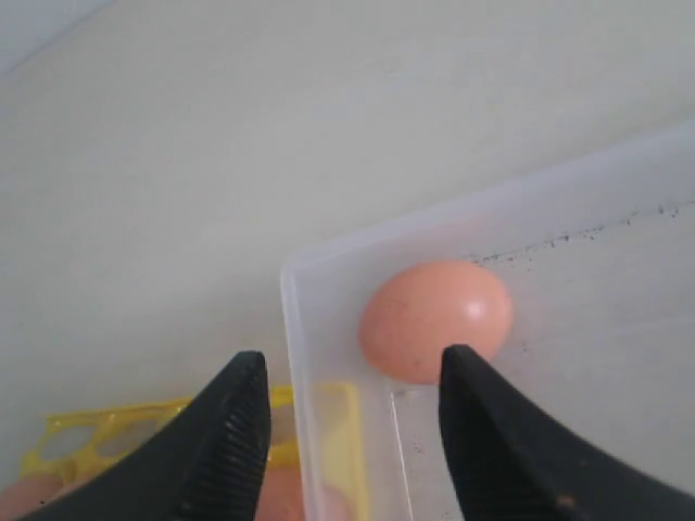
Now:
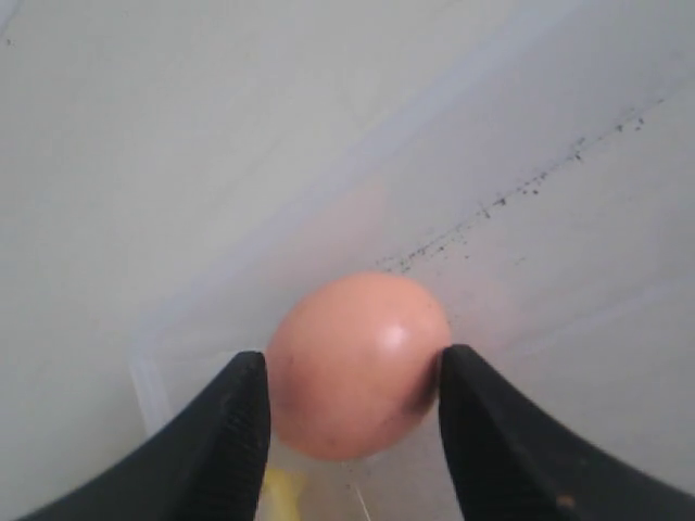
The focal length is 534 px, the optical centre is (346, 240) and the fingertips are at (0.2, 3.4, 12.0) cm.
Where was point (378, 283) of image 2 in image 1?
[463, 272]
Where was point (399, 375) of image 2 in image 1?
[473, 335]
